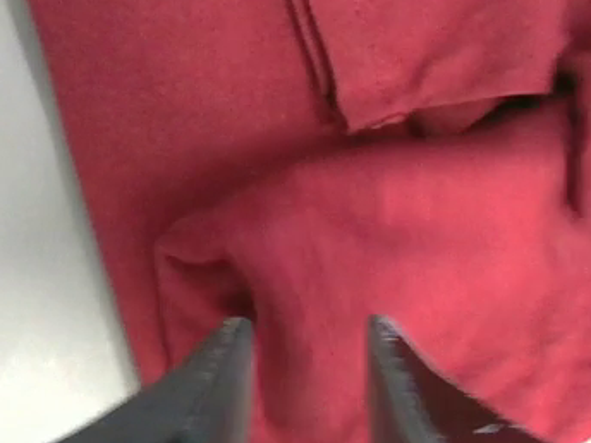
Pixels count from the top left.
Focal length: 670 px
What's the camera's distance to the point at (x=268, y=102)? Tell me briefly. About 183 mm.
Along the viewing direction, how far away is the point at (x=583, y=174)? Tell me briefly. About 211 mm.
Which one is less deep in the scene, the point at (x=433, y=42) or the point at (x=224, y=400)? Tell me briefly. the point at (x=224, y=400)
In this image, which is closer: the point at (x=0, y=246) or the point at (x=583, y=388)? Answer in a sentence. The point at (x=0, y=246) is closer to the camera.
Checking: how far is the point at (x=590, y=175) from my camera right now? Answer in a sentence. I'd say 210 mm.
